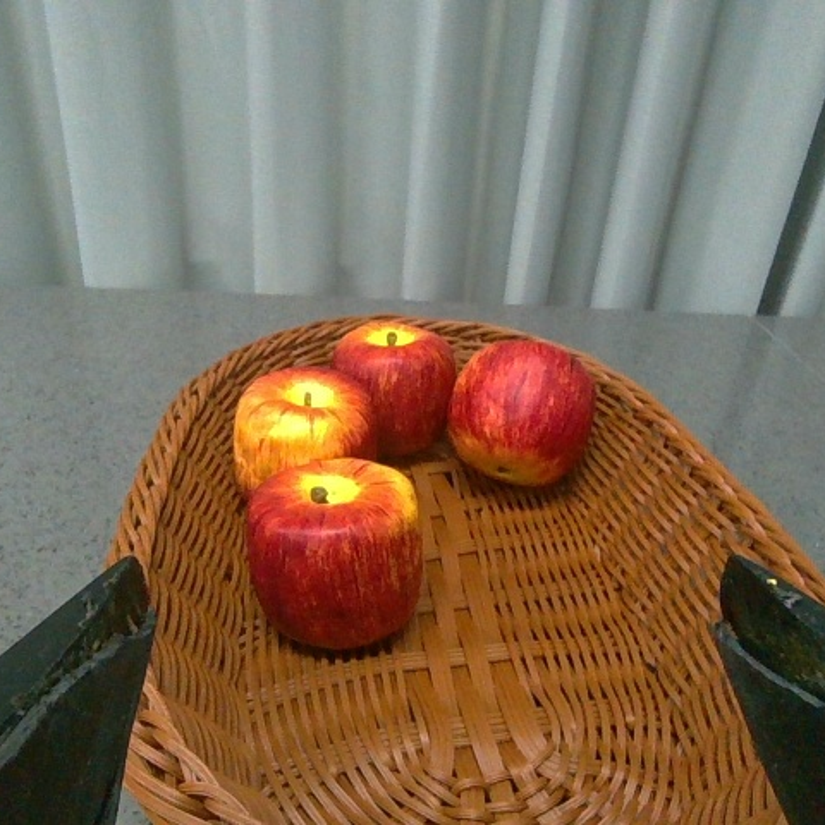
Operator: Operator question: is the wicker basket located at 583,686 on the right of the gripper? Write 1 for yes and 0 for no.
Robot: 1
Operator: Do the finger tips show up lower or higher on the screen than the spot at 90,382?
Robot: lower
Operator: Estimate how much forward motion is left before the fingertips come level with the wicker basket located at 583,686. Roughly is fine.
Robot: 9 cm
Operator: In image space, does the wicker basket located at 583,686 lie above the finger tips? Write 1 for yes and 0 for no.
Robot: 0
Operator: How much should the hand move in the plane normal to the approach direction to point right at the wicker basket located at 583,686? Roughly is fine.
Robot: right: 7 cm; down: 14 cm
